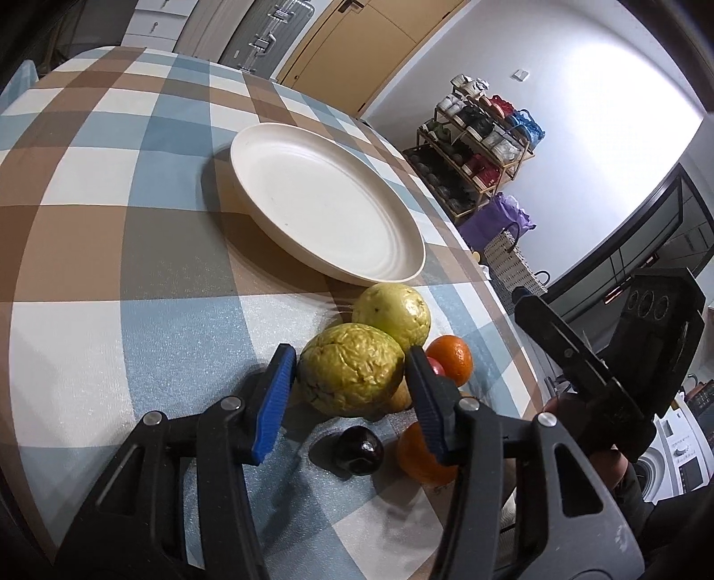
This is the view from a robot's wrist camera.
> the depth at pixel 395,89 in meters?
2.16 m
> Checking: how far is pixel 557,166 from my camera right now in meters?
1.28 m
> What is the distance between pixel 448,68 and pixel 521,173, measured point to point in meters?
1.19 m
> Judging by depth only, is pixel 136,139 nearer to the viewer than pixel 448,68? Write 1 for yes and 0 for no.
1
